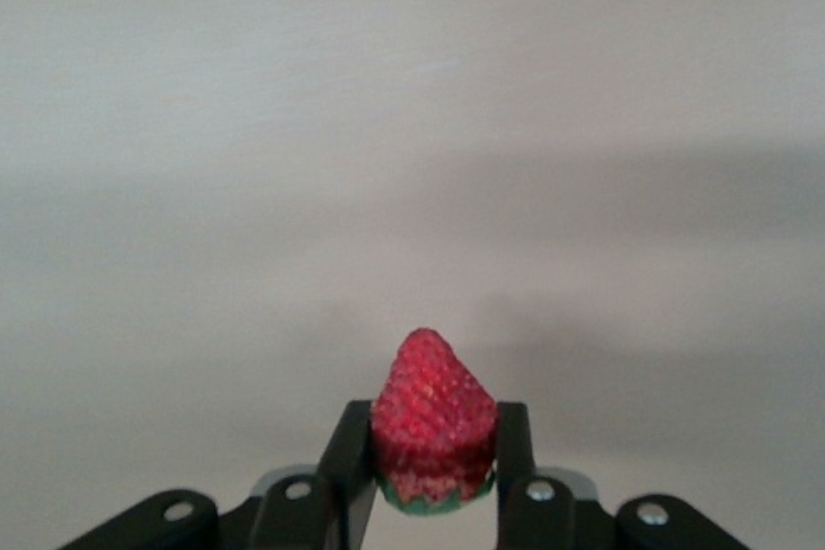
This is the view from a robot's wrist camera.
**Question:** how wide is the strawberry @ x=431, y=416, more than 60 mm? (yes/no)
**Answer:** no

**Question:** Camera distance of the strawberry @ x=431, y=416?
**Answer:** 5.5 in

